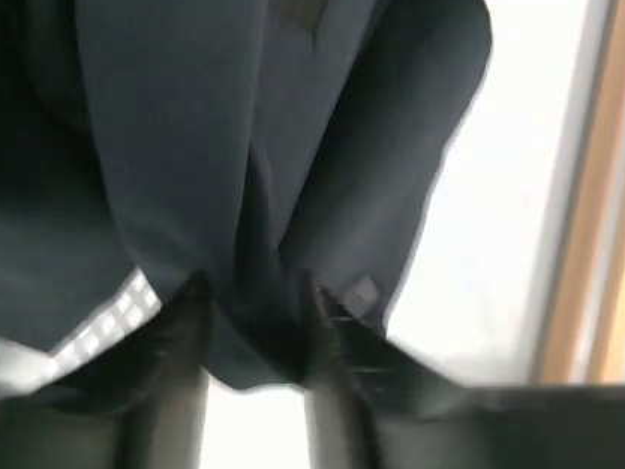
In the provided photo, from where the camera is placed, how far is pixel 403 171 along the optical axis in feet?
0.60

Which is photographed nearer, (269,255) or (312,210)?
(269,255)

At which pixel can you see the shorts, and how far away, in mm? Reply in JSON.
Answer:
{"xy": [182, 74], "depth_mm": 120}

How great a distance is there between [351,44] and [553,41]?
222 millimetres

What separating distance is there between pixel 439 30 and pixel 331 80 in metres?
0.05

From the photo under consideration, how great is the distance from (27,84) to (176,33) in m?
0.05

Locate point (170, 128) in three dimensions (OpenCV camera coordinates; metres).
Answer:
(-0.031, -0.023, 0.124)

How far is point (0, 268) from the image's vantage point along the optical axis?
0.555 ft

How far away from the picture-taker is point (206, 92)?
0.12m

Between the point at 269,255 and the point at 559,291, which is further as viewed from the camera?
the point at 559,291

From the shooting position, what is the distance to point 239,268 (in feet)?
0.43

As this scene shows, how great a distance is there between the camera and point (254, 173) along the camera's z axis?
13.2cm

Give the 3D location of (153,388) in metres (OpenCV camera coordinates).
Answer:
(-0.021, 0.020, 0.076)

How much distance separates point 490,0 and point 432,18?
0.15 meters

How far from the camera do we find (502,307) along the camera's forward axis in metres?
0.35

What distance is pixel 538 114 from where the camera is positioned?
1.106 feet

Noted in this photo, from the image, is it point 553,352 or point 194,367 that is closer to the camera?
point 194,367

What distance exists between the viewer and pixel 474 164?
326 mm
